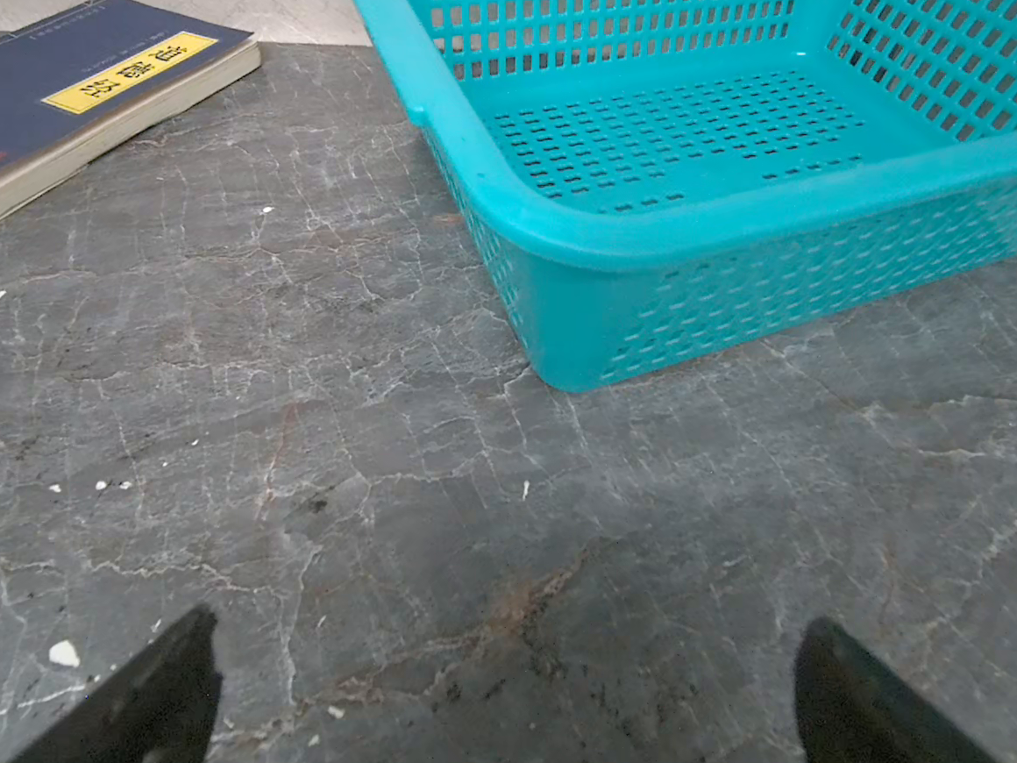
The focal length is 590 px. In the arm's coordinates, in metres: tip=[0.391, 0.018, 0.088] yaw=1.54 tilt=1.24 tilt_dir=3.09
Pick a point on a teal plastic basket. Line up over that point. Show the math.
Teal plastic basket: pixel (765, 89)
Where the gripper would land: (482, 747)
Error right in the image ≈ 0.175 m
Error up in the image ≈ 0.333 m
Image right, in the arm's axes = (cos(yaw), sin(yaw)) = (cos(1.54), sin(1.54)) = (0.031, 1.000)
Image up, in the arm's axes = (-sin(yaw), cos(yaw)) = (-1.000, 0.031)
Move = error right × image right + error up × image up = 0.175 × (0.031, 1.000) + 0.333 × (-1.000, 0.031) = (-0.328, 0.185) m
Goal = tip + move = (0.391, 0.018) + (-0.328, 0.185) = (0.063, 0.203) m
Distance to move = √((-0.328)² + 0.185²) = 0.377 m
Lined up before moving (within 0.02 m)? 0.377 ≥ 0.02, so no
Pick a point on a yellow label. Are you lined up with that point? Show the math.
Yellow label: pixel (187, 45)
Where the gripper would land: (482, 747)
Error right in the image ≈ -0.181 m
Error up in the image ≈ 0.313 m
Image right, in the arm's axes = (cos(yaw), sin(yaw)) = (cos(1.54), sin(1.54)) = (0.031, 1.000)
Image up, in the arm's axes = (-sin(yaw), cos(yaw)) = (-1.000, 0.031)
Move = error right × image right + error up × image up = -0.181 × (0.031, 1.000) + 0.313 × (-1.000, 0.031) = (-0.319, -0.171) m
Goal = tip + move = (0.391, 0.018) + (-0.319, -0.171) = (0.072, -0.153) m
Distance to move = √((-0.319)² + (-0.171)²) = 0.362 m
Lined up (within 0.02 m)? 0.362 ≥ 0.02, so no
